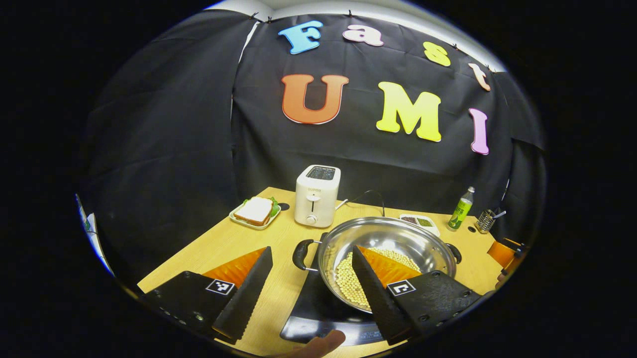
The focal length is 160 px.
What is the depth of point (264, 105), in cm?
61.0
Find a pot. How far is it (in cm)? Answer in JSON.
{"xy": [372, 231], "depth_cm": 33.5}
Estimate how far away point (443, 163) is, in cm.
58.2
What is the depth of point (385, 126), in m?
0.597
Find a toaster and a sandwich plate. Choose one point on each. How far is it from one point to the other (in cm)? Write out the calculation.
Toaster: at (315, 195), depth ~ 39.9 cm
Sandwich plate: at (237, 220), depth ~ 43.0 cm
Offset across the image ~ 25.6 cm
Depth offset = 43.0 - 39.9 = 3.1 cm
Total distance = sqrt(offset across the image**2 + depth offset**2) = sqrt(25.6**2 + 3.1**2) = 25.8 cm
